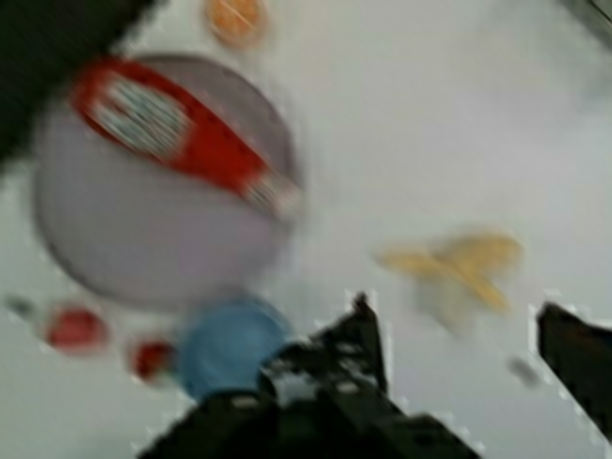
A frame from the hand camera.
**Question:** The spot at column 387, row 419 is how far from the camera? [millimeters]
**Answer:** 92 millimetres.

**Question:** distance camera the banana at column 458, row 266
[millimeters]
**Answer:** 572 millimetres.

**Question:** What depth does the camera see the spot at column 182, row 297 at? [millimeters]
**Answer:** 583 millimetres.

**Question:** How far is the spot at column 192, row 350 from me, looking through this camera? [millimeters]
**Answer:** 566 millimetres.

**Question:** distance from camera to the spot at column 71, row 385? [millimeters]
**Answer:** 604 millimetres.

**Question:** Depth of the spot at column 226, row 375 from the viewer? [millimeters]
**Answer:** 560 millimetres.

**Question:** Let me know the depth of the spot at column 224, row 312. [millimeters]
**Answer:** 573 millimetres.

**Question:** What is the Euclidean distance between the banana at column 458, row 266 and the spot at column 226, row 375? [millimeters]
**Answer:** 245 millimetres.

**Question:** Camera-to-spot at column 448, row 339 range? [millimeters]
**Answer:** 572 millimetres.

